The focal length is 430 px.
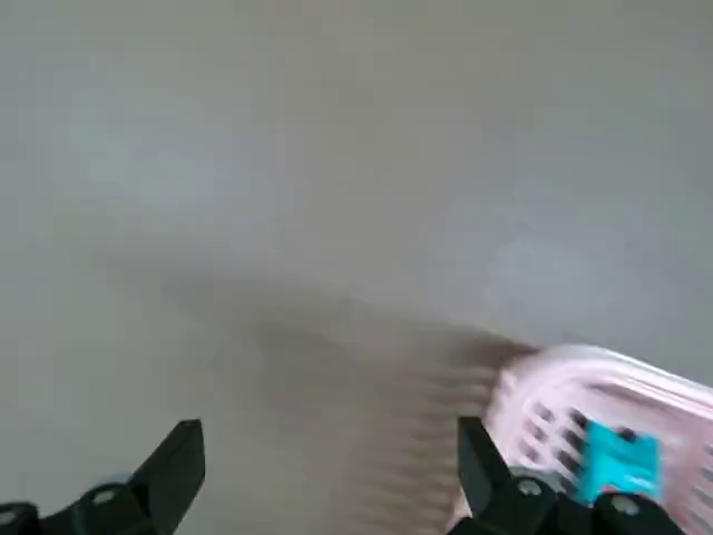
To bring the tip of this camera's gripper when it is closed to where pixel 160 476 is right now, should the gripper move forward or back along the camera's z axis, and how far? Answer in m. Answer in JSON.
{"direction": "back", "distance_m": 0.045}

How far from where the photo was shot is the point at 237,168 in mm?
425

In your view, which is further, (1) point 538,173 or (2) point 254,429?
(2) point 254,429

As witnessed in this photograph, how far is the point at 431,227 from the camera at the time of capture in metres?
0.392

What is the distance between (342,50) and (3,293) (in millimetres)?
440

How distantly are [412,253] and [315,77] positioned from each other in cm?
19.5

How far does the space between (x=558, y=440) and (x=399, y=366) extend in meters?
0.148

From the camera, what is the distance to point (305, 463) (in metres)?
0.401

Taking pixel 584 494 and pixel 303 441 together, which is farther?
pixel 303 441

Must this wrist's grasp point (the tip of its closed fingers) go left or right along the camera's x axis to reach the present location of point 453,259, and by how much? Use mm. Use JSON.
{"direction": "right", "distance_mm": 94}

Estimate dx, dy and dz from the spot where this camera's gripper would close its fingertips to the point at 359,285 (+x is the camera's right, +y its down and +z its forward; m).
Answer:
(0.010, -0.039, 0.245)

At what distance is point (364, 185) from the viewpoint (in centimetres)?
40.4

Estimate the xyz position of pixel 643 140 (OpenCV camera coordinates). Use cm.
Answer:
(24.3, -11.0, 36.5)

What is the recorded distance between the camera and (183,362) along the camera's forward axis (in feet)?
1.395

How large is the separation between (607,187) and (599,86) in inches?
3.53

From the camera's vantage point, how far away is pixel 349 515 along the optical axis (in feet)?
1.286

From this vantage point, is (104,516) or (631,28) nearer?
(104,516)

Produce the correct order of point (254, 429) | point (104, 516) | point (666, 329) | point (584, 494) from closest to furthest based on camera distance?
point (104, 516), point (584, 494), point (666, 329), point (254, 429)

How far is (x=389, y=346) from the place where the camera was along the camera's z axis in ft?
1.290

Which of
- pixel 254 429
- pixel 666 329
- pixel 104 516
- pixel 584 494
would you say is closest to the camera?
pixel 104 516

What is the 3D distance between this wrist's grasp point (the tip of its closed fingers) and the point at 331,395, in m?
0.252

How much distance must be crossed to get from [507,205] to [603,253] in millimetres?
90

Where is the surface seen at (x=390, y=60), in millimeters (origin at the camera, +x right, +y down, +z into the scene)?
(30, -197, 405)

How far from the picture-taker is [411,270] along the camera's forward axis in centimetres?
39.3

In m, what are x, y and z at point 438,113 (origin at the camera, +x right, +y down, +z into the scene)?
(0.074, -0.144, 0.395)

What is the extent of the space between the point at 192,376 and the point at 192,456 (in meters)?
0.317

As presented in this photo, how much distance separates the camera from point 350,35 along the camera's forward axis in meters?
0.412
